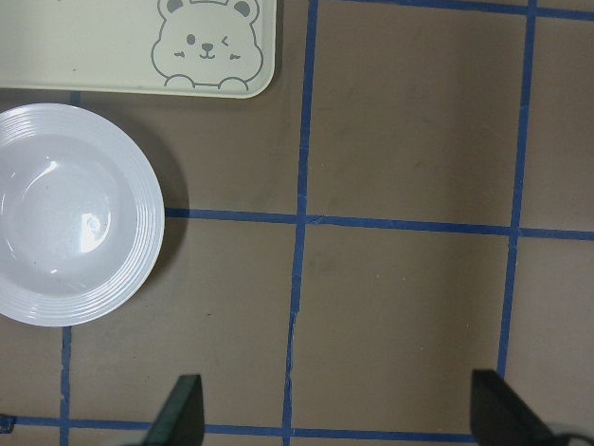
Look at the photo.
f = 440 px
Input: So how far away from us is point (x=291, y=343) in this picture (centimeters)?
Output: 48.6 centimeters
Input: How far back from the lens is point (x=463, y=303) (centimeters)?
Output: 48.7 centimeters
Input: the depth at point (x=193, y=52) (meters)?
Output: 0.460 meters
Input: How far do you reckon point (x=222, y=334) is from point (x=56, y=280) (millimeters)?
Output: 183 millimeters
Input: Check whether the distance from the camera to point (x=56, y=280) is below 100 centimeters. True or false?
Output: true
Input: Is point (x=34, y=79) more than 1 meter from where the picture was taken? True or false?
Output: false
